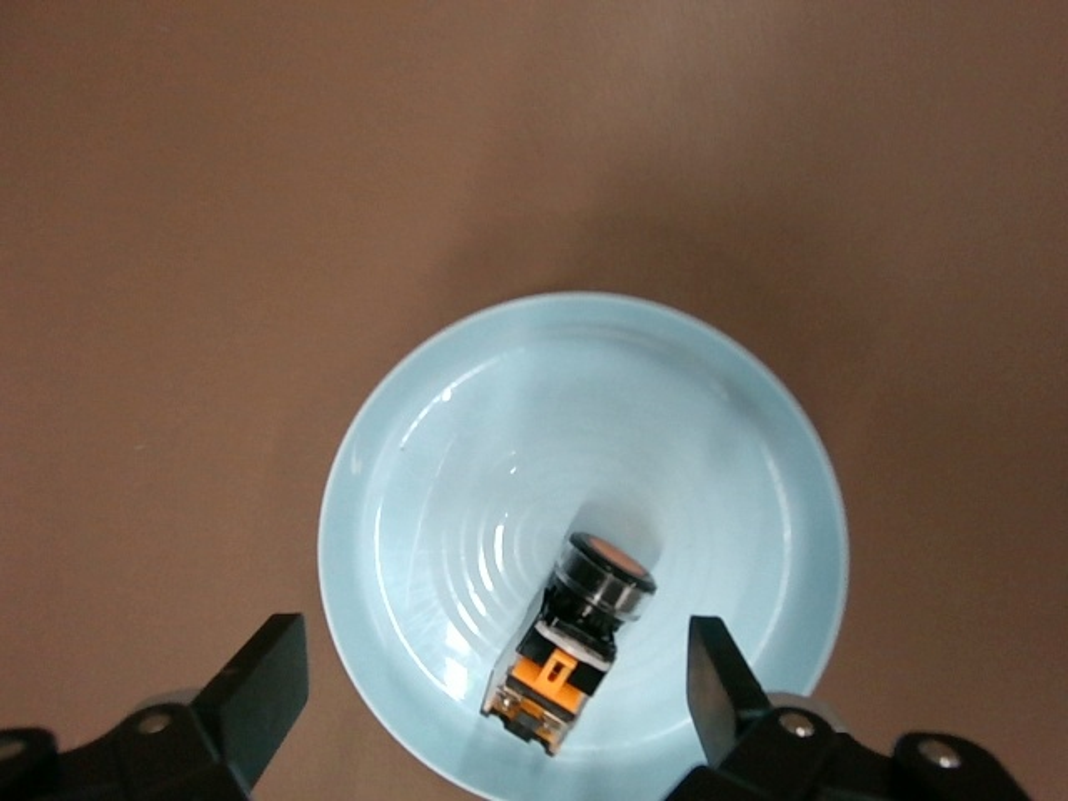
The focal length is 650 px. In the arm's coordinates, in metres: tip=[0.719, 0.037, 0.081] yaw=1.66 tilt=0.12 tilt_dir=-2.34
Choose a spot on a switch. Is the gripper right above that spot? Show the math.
Switch: at (576, 641)
Where the gripper would land: (528, 574)
Offset right in the picture ≈ 0.018 m
Offset up in the picture ≈ -0.015 m
Picture right, in the arm's axes = (cos(yaw), sin(yaw)) = (cos(1.66), sin(1.66)) = (-0.089, 0.996)
Picture up, in the arm's axes = (-sin(yaw), cos(yaw)) = (-0.996, -0.089)
Move = offset right × picture right + offset up × picture up = 0.018 × (-0.089, 0.996) + (-0.015) × (-0.996, -0.089) = (0.013, 0.019) m
Goal = tip + move = (0.719, 0.037) + (0.013, 0.019) = (0.732, 0.056) m
Length of the move = √(0.013² + 0.019²) = 0.023 m
Lined up (within 0.02 m)? 0.023 ≥ 0.02, so no
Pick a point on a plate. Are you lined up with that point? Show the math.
Plate: at (503, 434)
Where the gripper would land: (528, 574)
Offset right in the picture ≈ -0.008 m
Offset up in the picture ≈ 0.053 m
Picture right, in the arm's axes = (cos(yaw), sin(yaw)) = (cos(1.66), sin(1.66)) = (-0.089, 0.996)
Picture up, in the arm's axes = (-sin(yaw), cos(yaw)) = (-0.996, -0.089)
Move = offset right × picture right + offset up × picture up = -0.008 × (-0.089, 0.996) + 0.053 × (-0.996, -0.089) = (-0.052, -0.013) m
Goal = tip + move = (0.719, 0.037) + (-0.052, -0.013) = (0.667, 0.024) m
Length of the move = √((-0.052)² + (-0.013)²) = 0.054 m
Lined up (within 0.02 m)? 0.054 ≥ 0.02, so no
